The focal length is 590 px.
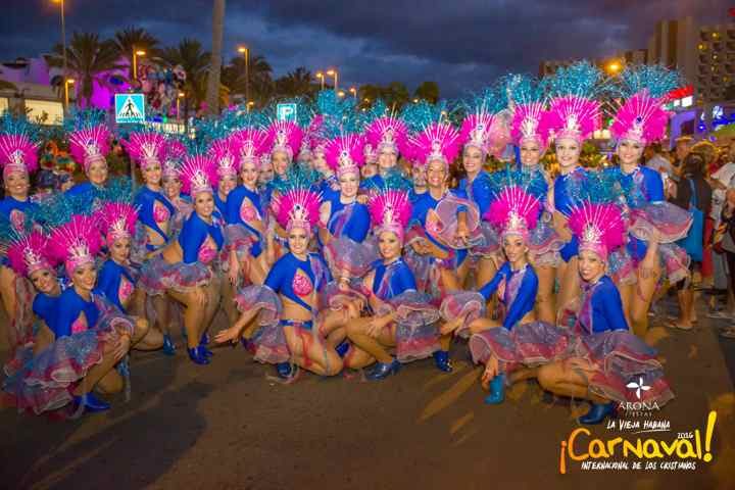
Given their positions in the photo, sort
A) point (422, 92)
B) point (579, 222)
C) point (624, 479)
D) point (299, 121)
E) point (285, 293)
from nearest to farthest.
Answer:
point (624, 479) < point (579, 222) < point (285, 293) < point (299, 121) < point (422, 92)

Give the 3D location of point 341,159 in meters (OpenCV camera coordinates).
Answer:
(-0.25, -0.83, 5.70)

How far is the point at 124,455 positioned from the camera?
4129 mm

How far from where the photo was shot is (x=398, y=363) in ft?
18.8

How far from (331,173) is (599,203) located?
9.74ft

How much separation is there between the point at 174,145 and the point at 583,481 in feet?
18.1

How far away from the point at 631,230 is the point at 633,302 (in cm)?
63

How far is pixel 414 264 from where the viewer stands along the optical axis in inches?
237

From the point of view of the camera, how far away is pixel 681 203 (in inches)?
306

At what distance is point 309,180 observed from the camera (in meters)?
5.72

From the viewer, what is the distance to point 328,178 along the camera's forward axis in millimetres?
6340

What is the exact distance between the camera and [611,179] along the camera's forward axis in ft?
15.5

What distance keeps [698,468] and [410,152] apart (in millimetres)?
3832

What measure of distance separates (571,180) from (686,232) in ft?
3.35

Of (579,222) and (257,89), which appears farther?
(257,89)

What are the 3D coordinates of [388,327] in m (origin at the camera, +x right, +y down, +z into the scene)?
(0.19, 0.74, 5.30)

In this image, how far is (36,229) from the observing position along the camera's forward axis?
4.99 metres

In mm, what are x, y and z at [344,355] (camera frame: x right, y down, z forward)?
(-218, 1053, 5586)

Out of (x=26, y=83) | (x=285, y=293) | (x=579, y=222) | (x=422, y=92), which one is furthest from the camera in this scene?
(x=422, y=92)

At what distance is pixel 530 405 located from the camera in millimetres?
4844

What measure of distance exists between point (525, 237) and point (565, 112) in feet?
4.38

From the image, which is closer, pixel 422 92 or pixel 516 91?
pixel 516 91

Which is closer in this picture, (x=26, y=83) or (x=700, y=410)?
(x=700, y=410)
